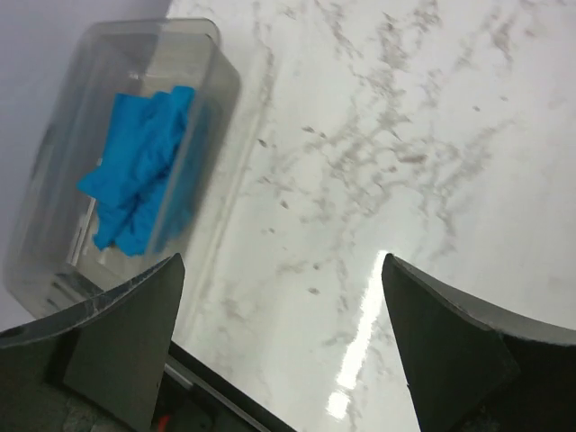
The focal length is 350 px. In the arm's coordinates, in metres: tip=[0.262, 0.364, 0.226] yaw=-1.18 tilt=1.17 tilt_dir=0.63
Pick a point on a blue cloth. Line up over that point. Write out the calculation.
Blue cloth: pixel (129, 184)
Where the gripper would land: (396, 284)
Error right in the image ≈ -0.325 m
Error up in the image ≈ 0.139 m
Image right, in the arm's axes = (cos(yaw), sin(yaw)) = (cos(-1.18), sin(-1.18)) = (0.381, -0.925)
Image up, in the arm's axes = (-sin(yaw), cos(yaw)) = (0.925, 0.381)
Move = error right × image right + error up × image up = -0.325 × (0.381, -0.925) + 0.139 × (0.925, 0.381) = (0.005, 0.354) m
Target = tip + move = (0.262, 0.364) + (0.005, 0.354) = (0.267, 0.718) m
Length of the move = √(0.005² + 0.354²) = 0.354 m
Lined up to begin with (within 0.02 m)? 0.354 ≥ 0.02, so no
